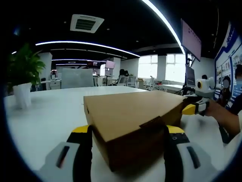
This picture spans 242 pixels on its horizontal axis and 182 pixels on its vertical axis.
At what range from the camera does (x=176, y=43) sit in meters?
2.92

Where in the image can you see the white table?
(49, 114)

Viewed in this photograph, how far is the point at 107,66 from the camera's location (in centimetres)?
342.6

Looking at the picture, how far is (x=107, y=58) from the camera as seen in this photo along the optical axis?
5.78 meters

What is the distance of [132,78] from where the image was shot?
3.74 metres

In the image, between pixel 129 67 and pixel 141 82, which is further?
pixel 129 67

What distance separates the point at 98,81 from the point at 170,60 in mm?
4972

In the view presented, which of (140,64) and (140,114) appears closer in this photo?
(140,114)

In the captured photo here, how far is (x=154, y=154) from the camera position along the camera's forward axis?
11.9cm

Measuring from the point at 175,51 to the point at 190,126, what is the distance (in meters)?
5.13

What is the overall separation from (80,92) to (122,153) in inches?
26.14

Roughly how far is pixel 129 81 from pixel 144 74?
7.488 feet

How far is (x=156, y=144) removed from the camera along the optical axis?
123 mm

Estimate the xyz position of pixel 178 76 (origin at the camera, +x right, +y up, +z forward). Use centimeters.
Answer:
(304.3, 89.5, 394.6)

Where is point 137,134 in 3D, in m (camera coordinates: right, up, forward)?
(0.012, -0.049, 0.081)

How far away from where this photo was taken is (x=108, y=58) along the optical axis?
5802 millimetres

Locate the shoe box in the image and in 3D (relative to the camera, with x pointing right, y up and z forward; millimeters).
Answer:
(132,117), at (8, -35, 102)

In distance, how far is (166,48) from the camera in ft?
11.61

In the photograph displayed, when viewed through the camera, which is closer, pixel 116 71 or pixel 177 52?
pixel 177 52
